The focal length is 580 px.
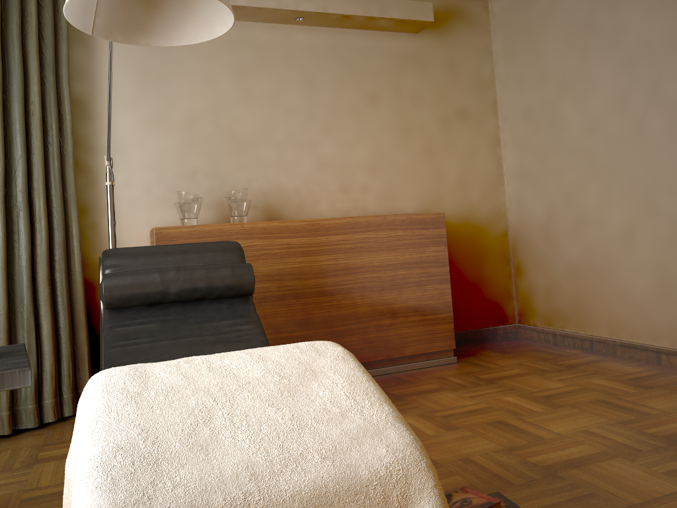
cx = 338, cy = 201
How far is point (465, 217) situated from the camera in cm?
408

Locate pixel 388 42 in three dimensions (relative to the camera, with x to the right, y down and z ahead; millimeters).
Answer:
(341, -1083, 3986)

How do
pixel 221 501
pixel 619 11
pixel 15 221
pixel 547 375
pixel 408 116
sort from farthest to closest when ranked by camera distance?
pixel 408 116 → pixel 619 11 → pixel 547 375 → pixel 15 221 → pixel 221 501

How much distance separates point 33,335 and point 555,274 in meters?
3.02

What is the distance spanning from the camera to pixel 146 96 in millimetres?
3382

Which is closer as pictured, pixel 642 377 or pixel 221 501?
pixel 221 501

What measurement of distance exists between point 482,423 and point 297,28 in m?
2.60

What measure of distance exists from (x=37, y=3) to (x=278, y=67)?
4.49 ft

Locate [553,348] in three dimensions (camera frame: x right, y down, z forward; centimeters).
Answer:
(136, 93, 369)

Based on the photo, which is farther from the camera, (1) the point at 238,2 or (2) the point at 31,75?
(1) the point at 238,2

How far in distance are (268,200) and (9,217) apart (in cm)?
141

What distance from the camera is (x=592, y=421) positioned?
226 cm

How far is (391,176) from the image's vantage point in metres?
3.90

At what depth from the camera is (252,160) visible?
3.57 metres

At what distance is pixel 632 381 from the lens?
9.14 feet

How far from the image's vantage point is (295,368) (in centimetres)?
130

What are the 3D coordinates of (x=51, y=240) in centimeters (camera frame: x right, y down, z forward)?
(-141, 19, 287)

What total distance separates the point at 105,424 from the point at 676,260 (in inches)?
113

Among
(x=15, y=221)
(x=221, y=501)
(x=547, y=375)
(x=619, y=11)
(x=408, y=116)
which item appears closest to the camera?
(x=221, y=501)

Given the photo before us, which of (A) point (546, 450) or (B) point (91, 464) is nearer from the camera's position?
(B) point (91, 464)

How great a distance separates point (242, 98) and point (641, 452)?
2722 mm

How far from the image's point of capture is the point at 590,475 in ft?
5.82

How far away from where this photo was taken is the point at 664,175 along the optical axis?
9.86 feet
